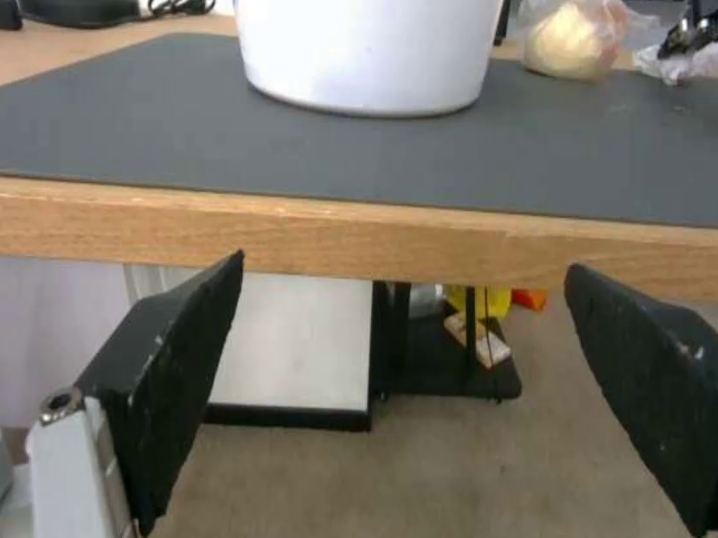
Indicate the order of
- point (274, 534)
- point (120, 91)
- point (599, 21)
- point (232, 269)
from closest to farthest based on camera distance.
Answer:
point (232, 269), point (120, 91), point (599, 21), point (274, 534)

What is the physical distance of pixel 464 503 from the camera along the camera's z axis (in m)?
1.005

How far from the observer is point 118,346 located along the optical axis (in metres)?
0.087

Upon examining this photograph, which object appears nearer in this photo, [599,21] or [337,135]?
[337,135]

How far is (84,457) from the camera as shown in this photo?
0.225 feet

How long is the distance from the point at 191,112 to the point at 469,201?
0.617 ft

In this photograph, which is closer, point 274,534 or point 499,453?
point 274,534

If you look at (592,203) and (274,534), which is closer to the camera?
(592,203)

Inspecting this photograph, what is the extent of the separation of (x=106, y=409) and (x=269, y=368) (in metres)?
1.044

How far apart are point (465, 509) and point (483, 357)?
36.1 centimetres

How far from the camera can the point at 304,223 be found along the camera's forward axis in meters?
0.186

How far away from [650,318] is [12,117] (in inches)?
12.65

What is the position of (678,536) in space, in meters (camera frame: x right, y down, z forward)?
(0.773, 0.486, 0.977)

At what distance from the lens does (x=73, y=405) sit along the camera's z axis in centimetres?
7.6

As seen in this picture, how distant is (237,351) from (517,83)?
0.863 meters

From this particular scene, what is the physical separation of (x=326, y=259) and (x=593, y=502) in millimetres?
1115

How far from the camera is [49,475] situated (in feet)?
0.217

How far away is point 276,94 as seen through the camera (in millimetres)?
293

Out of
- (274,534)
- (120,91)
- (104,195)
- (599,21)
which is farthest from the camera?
(274,534)

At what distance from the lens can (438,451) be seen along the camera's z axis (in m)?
1.109

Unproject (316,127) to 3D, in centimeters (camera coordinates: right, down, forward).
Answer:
(-2.7, -6.7, 26.8)

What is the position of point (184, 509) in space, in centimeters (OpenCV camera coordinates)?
(-39.6, 40.9, 95.1)

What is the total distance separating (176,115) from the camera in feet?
0.888
